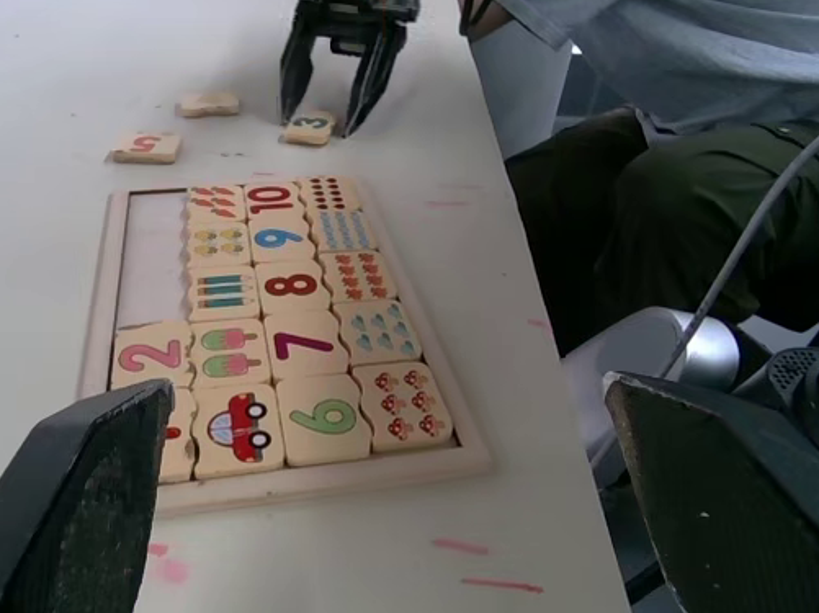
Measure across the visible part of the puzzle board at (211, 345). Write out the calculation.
Real size: about 13.2 cm
Edge pixels: (83, 362), (427, 318)
Apparent size = sqrt((427 - 83)^2 + (362 - 318)^2) = 347 px
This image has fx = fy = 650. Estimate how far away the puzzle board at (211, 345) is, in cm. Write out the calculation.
Depth = focal length * real size / apparent size = 650 * 13.2 / 347 = 24.7 cm
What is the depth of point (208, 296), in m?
0.260
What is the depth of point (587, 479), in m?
0.205
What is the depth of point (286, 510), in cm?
19.1
